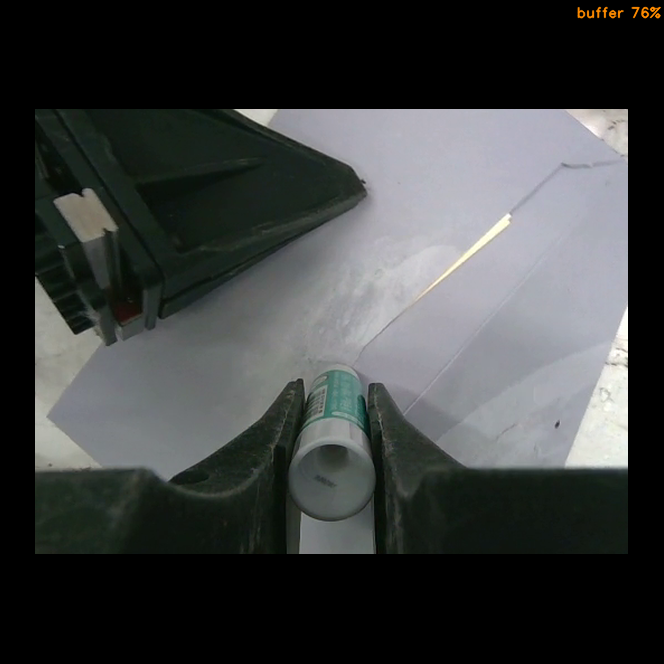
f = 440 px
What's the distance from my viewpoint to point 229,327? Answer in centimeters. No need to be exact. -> It's roughly 18 cm from the lens.
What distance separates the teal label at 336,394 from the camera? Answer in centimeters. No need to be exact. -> The camera is 12 cm from the teal label at 336,394.
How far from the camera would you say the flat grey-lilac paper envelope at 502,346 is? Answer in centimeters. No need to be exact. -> About 16 cm.
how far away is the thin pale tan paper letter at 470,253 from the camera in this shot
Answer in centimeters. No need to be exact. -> 16 cm from the camera.
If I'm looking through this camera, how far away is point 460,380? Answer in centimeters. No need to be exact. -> It's about 16 cm away.
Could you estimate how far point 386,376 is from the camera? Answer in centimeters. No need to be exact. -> Roughly 17 cm.
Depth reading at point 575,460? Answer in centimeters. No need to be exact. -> I'd say 16 cm.
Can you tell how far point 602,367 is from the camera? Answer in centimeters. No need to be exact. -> 15 cm, roughly.
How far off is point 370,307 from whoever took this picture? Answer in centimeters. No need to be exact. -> I'd say 16 cm.
